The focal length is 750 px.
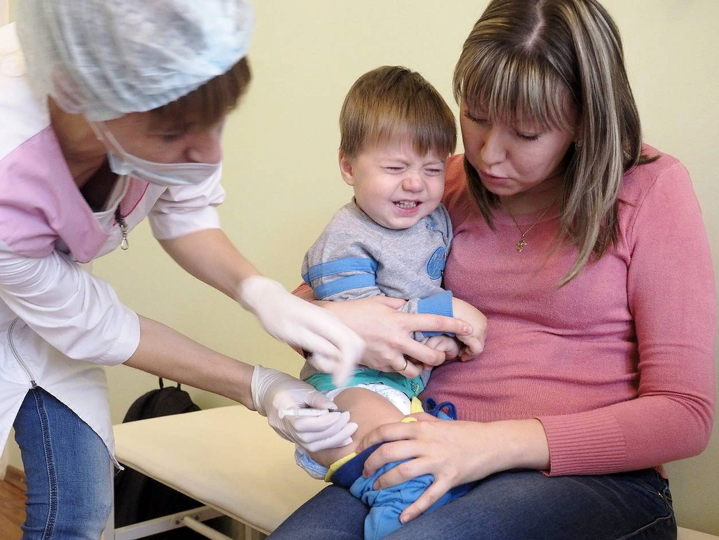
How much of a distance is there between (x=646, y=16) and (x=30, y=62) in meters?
1.13

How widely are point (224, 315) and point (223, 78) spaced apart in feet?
5.20

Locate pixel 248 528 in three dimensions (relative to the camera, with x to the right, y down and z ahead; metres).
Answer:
(-0.29, 0.68, 1.98)

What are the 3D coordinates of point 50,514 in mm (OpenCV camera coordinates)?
(-480, 379, 1157)

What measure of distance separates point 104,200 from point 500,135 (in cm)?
62

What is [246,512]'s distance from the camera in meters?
1.43

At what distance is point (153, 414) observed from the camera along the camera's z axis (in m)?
2.40

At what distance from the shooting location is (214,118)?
0.92m

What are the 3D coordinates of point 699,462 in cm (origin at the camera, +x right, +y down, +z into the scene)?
(66, 37, 144)

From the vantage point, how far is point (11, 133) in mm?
963

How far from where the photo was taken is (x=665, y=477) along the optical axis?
1.21m

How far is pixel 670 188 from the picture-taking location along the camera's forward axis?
1168mm

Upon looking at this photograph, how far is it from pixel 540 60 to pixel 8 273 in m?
0.81

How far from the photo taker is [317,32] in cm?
209

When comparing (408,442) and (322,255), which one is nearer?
(408,442)

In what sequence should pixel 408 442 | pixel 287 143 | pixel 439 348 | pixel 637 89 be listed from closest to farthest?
pixel 408 442 < pixel 439 348 < pixel 637 89 < pixel 287 143

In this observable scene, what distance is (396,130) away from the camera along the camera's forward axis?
4.17ft

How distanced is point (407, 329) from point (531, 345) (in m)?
0.21

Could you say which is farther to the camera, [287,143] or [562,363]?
[287,143]

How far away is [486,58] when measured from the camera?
112cm

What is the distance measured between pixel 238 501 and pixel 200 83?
0.89 metres

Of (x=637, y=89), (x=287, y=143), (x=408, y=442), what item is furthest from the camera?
(x=287, y=143)

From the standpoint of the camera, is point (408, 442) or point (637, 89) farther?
point (637, 89)
